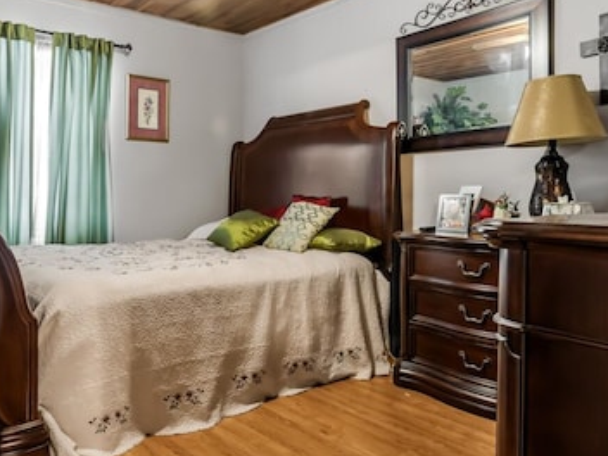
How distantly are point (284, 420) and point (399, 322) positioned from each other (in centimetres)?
99

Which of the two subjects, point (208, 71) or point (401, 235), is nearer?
point (401, 235)

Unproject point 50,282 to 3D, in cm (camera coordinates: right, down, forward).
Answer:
(-106, 23, 211)

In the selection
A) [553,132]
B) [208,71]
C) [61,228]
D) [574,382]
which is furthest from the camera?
[208,71]

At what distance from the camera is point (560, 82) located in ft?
8.03

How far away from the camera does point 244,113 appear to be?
473 centimetres

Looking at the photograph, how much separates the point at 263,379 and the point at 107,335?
35.6 inches

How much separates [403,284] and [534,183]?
85 cm

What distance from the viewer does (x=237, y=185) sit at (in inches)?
181

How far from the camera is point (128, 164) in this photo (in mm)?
4010

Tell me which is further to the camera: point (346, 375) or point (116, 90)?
point (116, 90)

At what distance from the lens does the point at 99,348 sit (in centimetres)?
208

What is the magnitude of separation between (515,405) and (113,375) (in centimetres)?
160

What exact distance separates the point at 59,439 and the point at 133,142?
260 centimetres

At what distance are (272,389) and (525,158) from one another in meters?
1.80

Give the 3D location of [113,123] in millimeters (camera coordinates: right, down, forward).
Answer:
(-1479, -809, 3887)

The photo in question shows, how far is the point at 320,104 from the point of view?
4021 millimetres

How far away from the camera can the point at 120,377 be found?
2.16 meters

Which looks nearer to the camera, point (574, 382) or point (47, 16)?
point (574, 382)

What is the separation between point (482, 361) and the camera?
274 centimetres

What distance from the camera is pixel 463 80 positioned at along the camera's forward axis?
3.16 metres

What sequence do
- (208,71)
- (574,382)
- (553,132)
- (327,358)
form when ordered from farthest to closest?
(208,71) → (327,358) → (553,132) → (574,382)

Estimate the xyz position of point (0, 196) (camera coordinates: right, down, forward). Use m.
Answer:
(-2.00, -0.21, 3.26)
